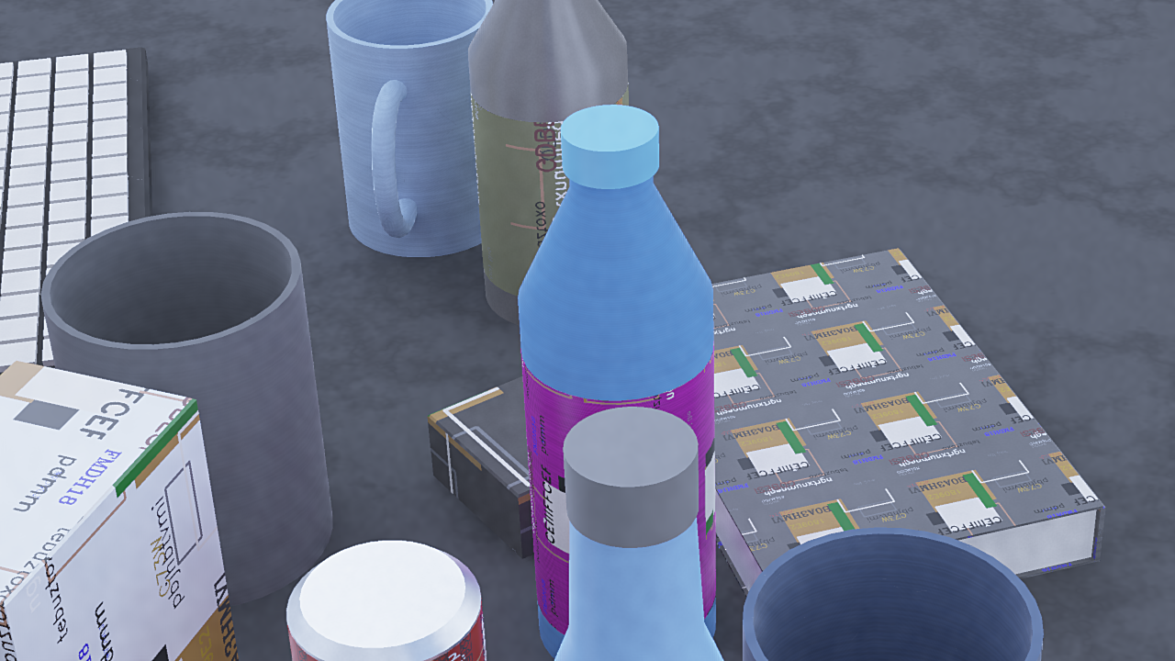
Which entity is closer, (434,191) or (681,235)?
(681,235)

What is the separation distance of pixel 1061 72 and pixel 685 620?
27.08 inches

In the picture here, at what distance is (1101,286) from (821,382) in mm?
166

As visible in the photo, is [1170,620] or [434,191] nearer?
[1170,620]

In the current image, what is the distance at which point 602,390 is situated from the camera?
2.338ft

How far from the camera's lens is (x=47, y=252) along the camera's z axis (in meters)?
1.006

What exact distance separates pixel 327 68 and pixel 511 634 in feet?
1.508

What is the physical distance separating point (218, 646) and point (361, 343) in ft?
0.939

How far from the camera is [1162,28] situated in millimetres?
1179

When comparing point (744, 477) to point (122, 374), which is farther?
point (744, 477)

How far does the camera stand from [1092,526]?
0.817m

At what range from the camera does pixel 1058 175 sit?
41.63 inches

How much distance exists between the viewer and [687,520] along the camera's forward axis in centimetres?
50.6

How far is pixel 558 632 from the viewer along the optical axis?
0.781 meters

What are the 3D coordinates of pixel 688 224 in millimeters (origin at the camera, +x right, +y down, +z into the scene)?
(46, -48, 1033)

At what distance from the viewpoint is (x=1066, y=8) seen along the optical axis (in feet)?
3.948

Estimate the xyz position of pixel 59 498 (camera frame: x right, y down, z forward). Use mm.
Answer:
(-142, 45, 613)
